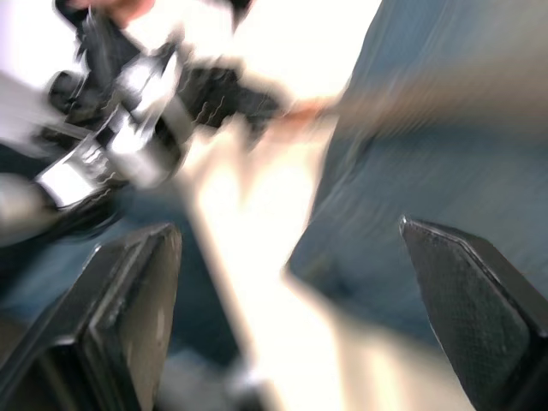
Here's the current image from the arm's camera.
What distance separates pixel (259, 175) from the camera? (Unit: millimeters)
Relative to the camera, pixel (259, 175) sits at a depth of 339 mm.
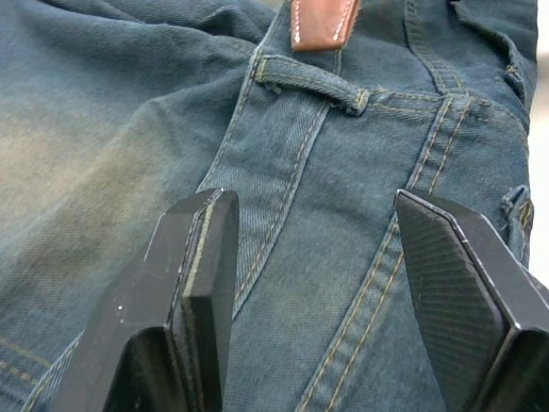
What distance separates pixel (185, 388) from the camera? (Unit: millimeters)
Relative to the camera, pixel (185, 388) sits at a depth of 64 mm.
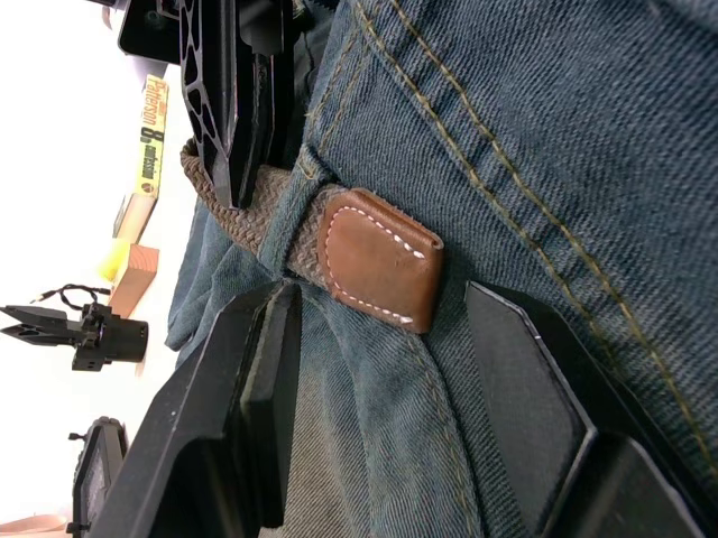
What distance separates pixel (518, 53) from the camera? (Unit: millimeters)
Relative to the camera, pixel (518, 53) sits at a depth of 85 mm.
